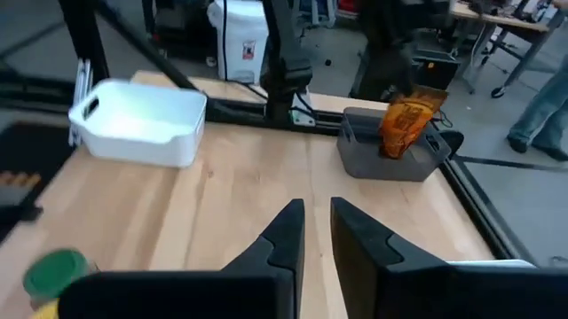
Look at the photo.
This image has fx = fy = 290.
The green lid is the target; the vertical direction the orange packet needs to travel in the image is down.
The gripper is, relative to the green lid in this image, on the right.
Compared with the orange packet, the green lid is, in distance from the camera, closer.
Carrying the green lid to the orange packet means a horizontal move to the right in the frame.
